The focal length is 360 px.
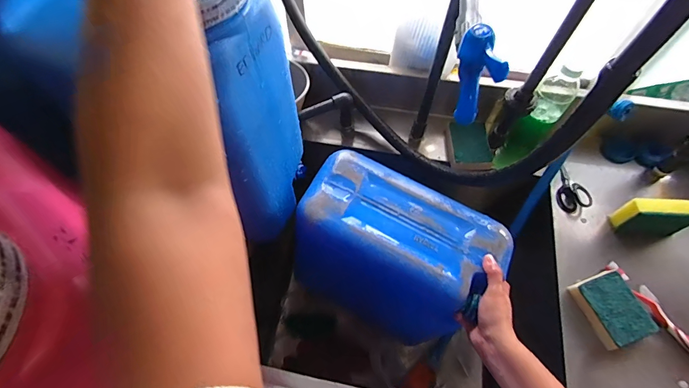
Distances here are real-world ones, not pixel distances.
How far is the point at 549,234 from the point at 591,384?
243mm

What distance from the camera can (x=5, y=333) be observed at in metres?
0.18

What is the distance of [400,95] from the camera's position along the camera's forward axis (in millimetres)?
726

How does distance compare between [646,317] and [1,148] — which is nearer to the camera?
[1,148]

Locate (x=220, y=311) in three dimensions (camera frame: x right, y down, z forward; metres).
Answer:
(-0.062, 0.058, 0.178)

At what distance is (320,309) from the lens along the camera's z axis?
85.5 centimetres

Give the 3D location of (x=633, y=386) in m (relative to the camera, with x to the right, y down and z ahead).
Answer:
(0.408, 0.271, 0.527)

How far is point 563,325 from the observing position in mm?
575

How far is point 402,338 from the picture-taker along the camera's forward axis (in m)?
0.77

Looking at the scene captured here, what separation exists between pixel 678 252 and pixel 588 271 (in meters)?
0.17

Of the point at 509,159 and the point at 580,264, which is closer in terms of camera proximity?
the point at 580,264

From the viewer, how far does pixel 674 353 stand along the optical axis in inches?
21.66

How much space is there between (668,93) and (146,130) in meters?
0.91

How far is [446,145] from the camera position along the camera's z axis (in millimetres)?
737

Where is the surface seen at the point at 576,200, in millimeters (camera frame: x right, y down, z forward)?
(421, 10, 665)

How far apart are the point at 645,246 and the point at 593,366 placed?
240 mm

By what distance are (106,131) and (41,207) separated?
0.447ft

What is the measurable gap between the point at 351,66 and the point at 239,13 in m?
0.42

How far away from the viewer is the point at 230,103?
13.52 inches

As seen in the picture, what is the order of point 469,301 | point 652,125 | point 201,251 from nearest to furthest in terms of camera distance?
point 201,251 < point 469,301 < point 652,125

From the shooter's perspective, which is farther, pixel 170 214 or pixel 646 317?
pixel 646 317

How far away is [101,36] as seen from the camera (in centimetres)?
18.7

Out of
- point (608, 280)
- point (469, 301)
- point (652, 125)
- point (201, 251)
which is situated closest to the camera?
point (201, 251)
